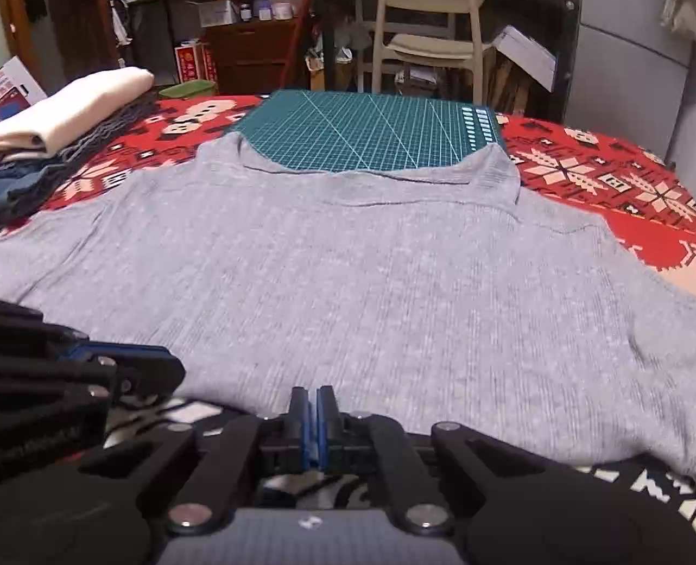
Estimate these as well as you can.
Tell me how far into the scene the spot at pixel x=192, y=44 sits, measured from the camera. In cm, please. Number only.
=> 174.6
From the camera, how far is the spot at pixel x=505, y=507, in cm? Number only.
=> 5.4
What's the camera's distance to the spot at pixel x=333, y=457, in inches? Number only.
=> 3.5
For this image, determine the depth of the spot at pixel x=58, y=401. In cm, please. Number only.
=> 8.7
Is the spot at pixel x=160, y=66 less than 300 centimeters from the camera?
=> Yes.
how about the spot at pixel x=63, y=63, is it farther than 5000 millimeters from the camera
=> No.
